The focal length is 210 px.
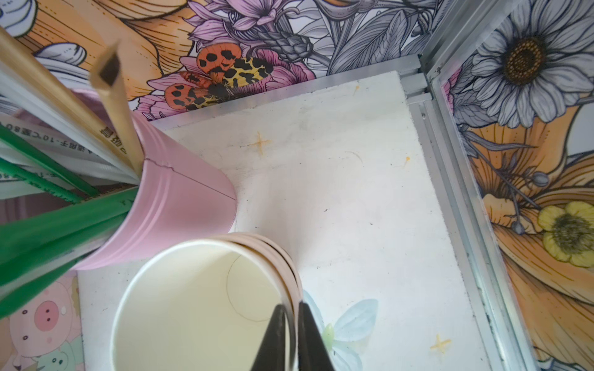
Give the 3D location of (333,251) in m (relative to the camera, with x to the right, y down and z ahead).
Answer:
(0.051, 0.063, 0.252)

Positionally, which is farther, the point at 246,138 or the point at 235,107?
the point at 235,107

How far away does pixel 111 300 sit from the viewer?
26.3 centimetres

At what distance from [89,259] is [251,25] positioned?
0.231 m

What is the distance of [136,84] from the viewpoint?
0.249 metres

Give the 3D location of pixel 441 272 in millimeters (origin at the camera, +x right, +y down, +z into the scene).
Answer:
(175, 83, 241)

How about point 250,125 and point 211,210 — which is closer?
point 211,210

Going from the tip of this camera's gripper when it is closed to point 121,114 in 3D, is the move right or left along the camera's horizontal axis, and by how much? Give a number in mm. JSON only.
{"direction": "left", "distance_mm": 66}

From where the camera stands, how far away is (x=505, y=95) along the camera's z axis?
237mm

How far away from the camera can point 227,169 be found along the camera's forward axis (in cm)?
27.7

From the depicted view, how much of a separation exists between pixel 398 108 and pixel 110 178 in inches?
12.58

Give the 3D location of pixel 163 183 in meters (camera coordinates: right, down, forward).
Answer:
(-0.079, -0.007, 0.129)

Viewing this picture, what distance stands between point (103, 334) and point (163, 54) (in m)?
0.320

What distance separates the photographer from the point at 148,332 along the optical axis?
0.360ft

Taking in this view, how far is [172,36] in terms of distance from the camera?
0.207 meters

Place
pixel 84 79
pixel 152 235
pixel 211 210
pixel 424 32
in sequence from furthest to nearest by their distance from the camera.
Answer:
pixel 424 32 → pixel 84 79 → pixel 211 210 → pixel 152 235

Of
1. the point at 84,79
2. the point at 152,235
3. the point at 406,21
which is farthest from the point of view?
the point at 406,21

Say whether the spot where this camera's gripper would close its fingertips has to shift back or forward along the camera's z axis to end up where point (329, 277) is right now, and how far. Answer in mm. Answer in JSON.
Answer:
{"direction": "forward", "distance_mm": 154}

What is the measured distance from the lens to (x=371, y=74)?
29.8cm

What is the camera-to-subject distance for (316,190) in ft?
0.867

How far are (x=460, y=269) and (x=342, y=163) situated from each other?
185 millimetres

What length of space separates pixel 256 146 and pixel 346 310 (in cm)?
22.0

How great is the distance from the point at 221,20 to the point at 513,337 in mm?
473

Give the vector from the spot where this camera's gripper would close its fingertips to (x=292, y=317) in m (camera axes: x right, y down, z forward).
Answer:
(0.002, -0.002, -0.005)

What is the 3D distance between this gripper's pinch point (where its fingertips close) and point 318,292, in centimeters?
16.6

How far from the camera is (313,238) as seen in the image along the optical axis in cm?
25.6

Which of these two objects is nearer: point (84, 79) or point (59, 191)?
point (59, 191)
